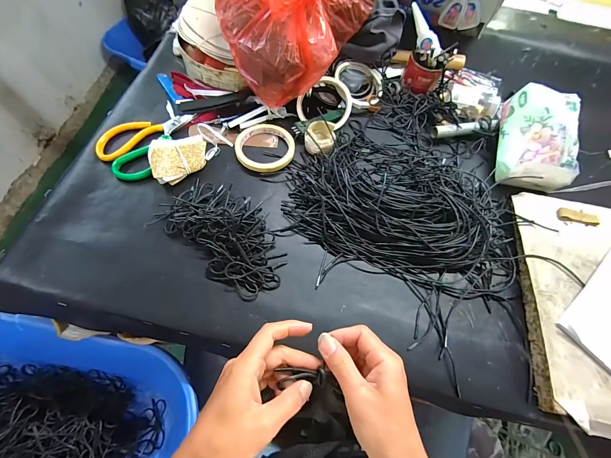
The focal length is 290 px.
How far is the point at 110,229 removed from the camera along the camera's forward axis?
16.03 inches

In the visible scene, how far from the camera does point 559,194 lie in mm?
497

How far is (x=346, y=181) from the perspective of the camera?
42.2 centimetres

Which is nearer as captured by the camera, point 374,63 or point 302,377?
point 302,377

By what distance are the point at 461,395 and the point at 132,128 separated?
1.932 ft

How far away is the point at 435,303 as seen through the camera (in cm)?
39.4

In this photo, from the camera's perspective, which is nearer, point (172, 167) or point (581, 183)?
point (172, 167)

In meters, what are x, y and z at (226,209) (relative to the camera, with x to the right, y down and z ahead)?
(-0.112, -0.028, 0.414)

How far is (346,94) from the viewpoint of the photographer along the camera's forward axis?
49.6cm

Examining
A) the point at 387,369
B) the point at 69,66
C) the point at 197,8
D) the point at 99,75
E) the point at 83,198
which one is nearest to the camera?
the point at 387,369

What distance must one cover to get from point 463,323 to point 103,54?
177.5cm

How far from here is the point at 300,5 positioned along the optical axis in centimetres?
39.0

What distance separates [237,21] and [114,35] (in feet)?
4.47

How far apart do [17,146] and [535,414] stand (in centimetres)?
166.0

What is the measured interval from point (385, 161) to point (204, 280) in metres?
0.34

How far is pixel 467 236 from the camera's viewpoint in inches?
15.84

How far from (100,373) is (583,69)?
1040 mm

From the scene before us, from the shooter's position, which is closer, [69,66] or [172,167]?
[172,167]

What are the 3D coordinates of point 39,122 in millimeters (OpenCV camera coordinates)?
(-1069, -426, 1177)

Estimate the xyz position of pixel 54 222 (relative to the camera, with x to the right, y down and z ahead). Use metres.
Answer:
(-0.341, -0.008, 0.398)

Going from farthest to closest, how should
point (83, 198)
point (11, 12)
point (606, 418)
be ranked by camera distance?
point (11, 12) > point (83, 198) > point (606, 418)

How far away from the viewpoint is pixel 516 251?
16.86 inches

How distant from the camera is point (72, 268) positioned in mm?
380
